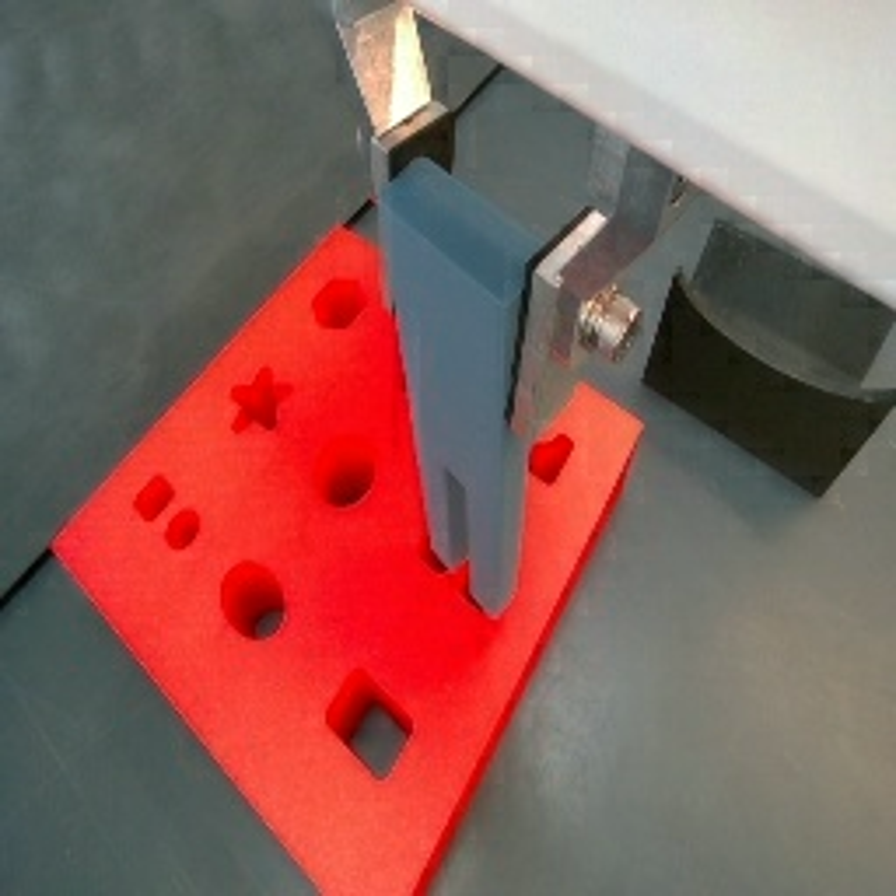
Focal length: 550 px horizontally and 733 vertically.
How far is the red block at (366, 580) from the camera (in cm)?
28.1
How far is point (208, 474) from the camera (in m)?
0.299
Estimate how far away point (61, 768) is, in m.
0.288
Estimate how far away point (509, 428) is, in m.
0.139
